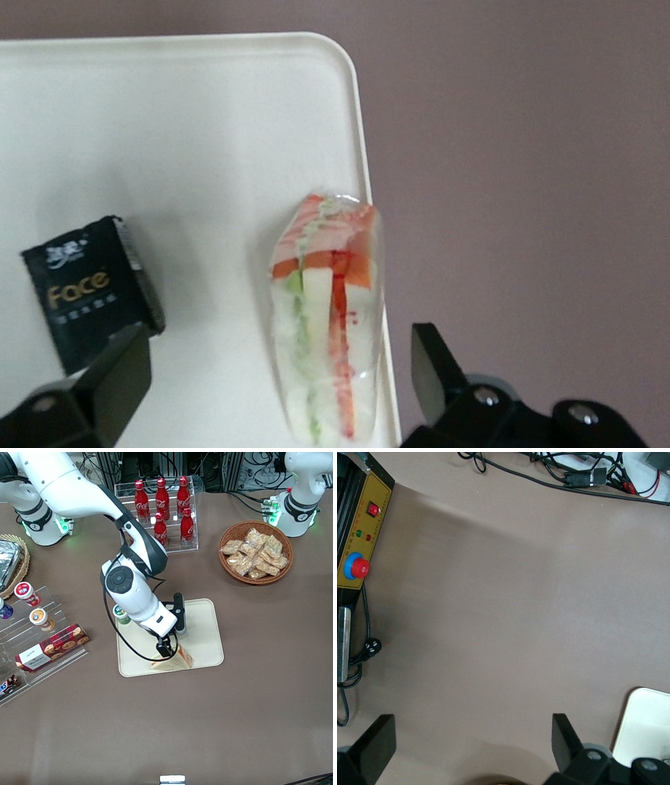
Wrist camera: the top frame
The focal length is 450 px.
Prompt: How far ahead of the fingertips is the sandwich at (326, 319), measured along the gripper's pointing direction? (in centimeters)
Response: 5.5

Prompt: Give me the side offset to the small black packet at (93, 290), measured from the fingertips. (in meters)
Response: left: 0.111

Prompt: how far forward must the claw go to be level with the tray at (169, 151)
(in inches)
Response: 5.7

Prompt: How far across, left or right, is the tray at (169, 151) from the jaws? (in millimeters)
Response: left: 85

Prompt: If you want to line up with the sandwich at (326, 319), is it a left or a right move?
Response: right

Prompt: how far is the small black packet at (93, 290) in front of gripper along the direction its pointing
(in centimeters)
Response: 8.6

